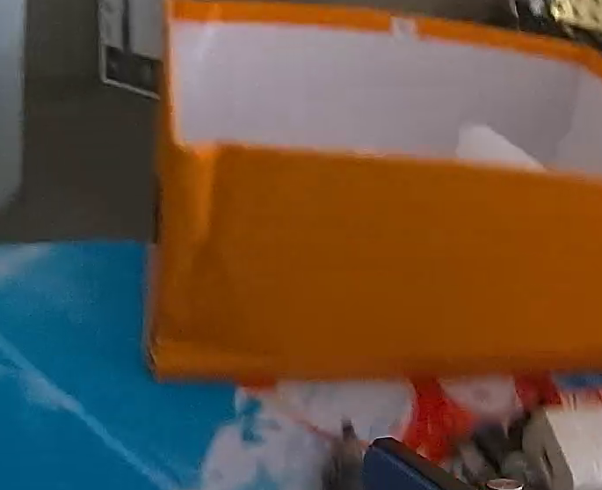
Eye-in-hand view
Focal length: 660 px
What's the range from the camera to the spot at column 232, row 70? About 15.0 in.
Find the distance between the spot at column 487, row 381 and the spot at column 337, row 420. About 3.1 in.
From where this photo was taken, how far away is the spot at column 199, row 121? About 15.7 in.
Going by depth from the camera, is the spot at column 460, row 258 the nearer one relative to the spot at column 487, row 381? Yes.
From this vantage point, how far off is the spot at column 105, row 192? About 14.6 in.
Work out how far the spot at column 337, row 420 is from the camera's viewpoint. About 10.0 in.
